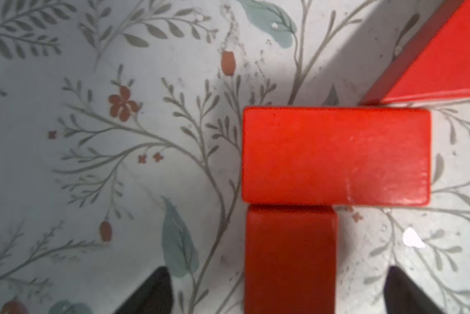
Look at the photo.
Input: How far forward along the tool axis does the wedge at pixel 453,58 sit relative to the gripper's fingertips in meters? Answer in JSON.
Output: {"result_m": 0.023}
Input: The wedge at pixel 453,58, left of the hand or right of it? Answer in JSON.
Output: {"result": "right"}
